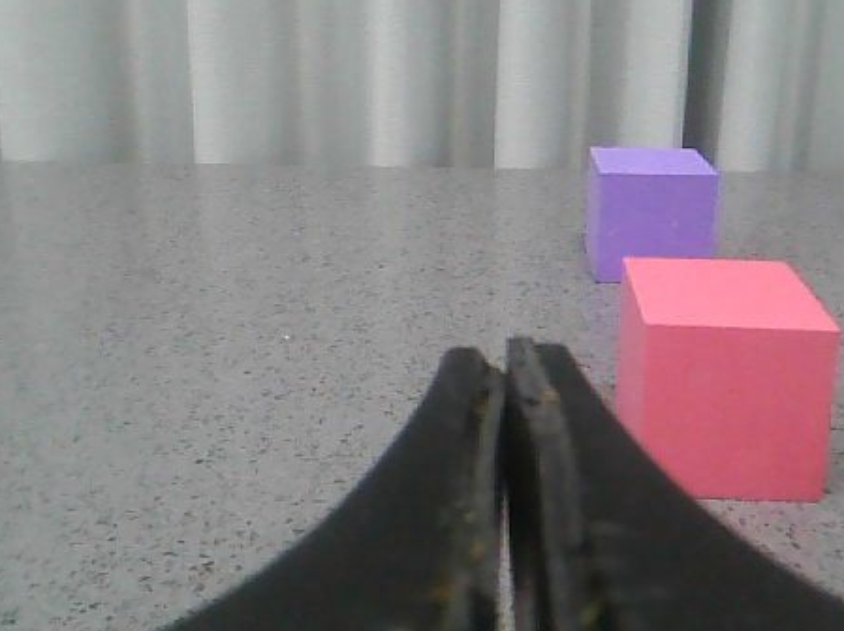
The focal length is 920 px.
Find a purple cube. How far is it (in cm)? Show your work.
Pixel: (653, 196)
Opposite edges: (588, 213), (715, 216)
Size in pixels = sqrt((715 - 588)^2 + (216 - 213)^2) = 127 px
True size ≈ 6.5 cm
Distance = focal length * true size / size in pixels = 920 * 6.5 / 127 = 47.1 cm
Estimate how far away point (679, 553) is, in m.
0.07
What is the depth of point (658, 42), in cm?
69.4
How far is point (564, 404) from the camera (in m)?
0.10
